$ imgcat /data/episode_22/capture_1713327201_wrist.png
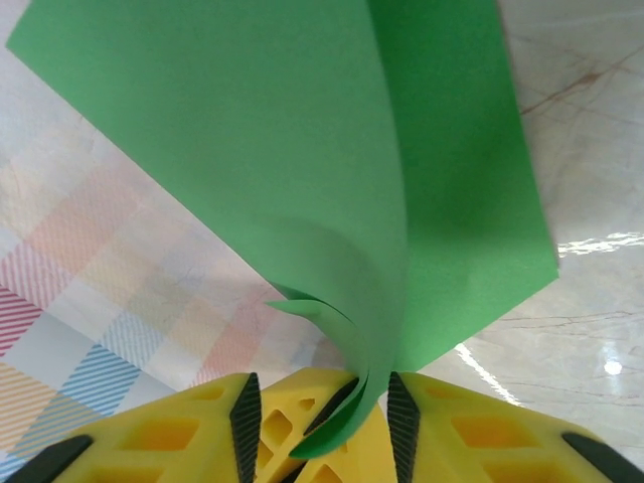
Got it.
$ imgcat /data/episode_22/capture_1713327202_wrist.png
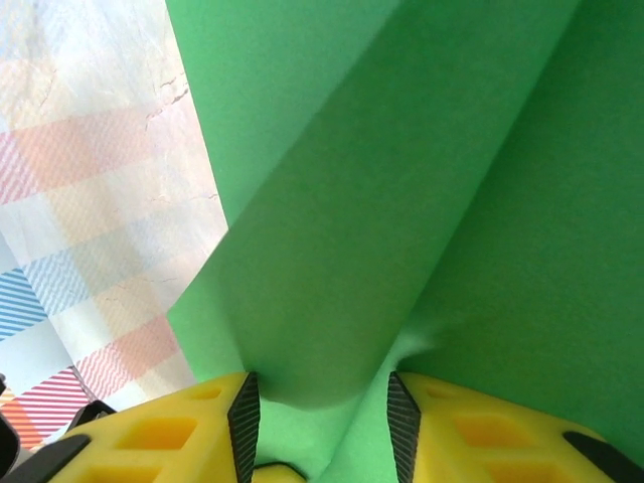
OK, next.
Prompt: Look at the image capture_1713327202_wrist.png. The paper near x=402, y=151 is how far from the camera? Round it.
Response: ~6 cm

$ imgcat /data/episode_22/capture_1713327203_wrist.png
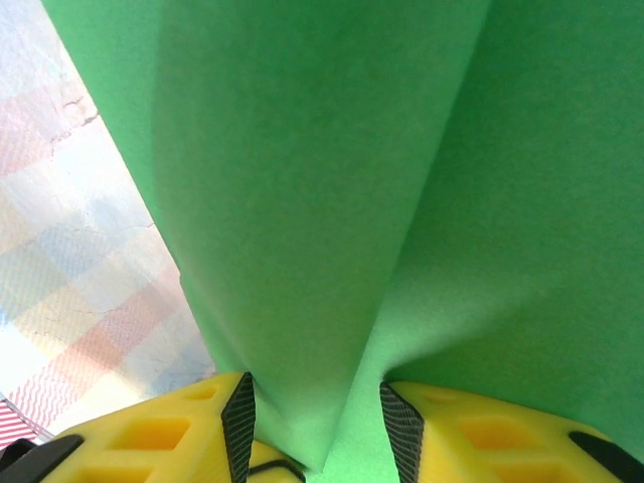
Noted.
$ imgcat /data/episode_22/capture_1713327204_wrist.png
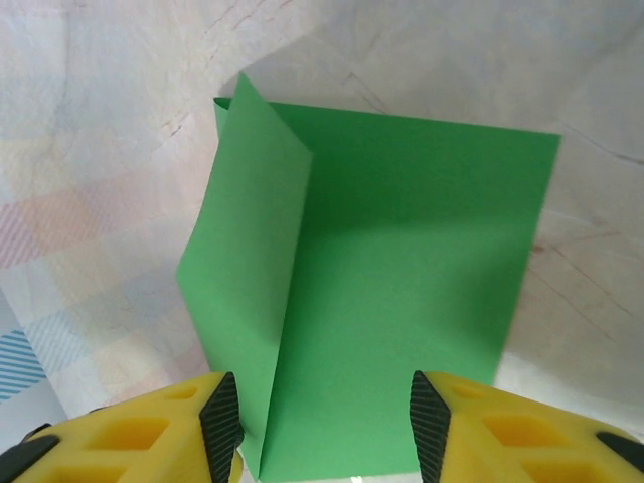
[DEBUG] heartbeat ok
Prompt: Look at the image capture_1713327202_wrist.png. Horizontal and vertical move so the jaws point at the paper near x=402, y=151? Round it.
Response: right by 1 cm, up by 6 cm

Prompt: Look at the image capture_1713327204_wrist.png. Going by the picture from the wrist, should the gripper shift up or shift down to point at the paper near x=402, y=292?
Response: up

